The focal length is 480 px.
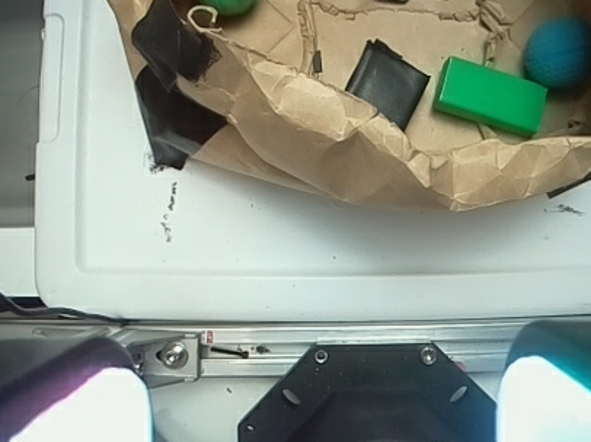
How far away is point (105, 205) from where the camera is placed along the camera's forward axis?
288 millimetres

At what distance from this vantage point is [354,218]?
0.932ft

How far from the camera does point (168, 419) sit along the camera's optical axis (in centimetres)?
28.4

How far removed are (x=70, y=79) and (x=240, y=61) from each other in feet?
0.512

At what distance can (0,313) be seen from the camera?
0.948 feet

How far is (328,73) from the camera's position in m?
0.292

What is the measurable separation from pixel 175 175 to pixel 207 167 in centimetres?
2.0

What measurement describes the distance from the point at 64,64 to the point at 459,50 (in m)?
0.245

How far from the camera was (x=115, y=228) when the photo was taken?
0.287 meters

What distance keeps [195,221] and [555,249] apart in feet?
0.706

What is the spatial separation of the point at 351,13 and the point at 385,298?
177mm

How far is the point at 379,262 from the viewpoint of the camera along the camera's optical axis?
0.283 meters

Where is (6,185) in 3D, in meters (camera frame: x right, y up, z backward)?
(-0.178, 0.021, -0.292)

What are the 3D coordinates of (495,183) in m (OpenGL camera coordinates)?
(0.081, 0.015, -0.191)

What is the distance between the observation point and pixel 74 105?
0.288 meters

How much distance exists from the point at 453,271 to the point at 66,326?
23.1 centimetres

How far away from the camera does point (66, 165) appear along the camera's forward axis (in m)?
0.287

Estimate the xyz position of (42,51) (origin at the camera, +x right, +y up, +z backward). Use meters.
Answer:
(-0.159, 0.106, -0.293)
